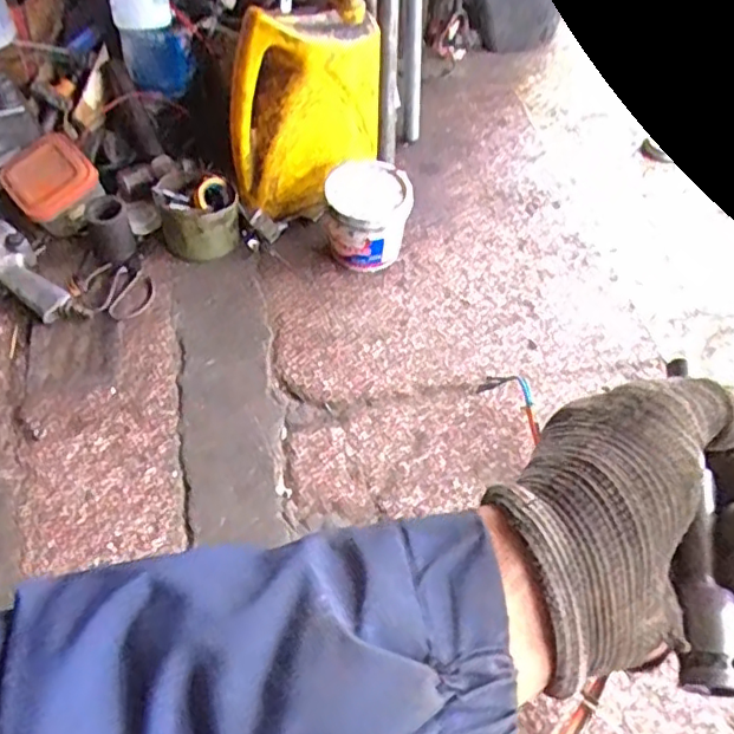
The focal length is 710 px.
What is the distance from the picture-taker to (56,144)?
3.583 ft

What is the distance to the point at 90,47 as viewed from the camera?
1.18 m

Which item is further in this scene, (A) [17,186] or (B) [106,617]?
(A) [17,186]

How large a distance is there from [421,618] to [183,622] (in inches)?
2.62

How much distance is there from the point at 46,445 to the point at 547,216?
0.82m

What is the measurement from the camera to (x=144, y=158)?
3.717 feet

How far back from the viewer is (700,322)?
3.391ft

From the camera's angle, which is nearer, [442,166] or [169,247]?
[169,247]

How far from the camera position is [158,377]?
91.2 cm

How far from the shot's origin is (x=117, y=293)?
999mm

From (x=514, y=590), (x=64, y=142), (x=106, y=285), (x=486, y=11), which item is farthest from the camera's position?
(x=486, y=11)

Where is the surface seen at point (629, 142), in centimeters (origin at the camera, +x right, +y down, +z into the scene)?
(48.4, -41.5, 131.8)

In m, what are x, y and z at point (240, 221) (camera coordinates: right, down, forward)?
(-0.188, -0.217, 1.048)

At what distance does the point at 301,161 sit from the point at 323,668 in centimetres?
96.1

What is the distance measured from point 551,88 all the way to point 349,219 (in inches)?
27.34

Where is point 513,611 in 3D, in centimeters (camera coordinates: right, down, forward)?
(4.4, 7.4, 21.8)

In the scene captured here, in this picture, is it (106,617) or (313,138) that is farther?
(313,138)

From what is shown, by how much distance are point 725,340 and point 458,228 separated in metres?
0.42

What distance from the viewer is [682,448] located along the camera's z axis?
0.23 metres

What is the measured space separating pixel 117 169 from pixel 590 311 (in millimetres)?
760

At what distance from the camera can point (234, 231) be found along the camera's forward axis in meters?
1.05

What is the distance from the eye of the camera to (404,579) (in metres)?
0.21

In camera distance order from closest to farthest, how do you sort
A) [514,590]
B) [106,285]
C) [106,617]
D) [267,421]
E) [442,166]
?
1. [106,617]
2. [514,590]
3. [267,421]
4. [106,285]
5. [442,166]
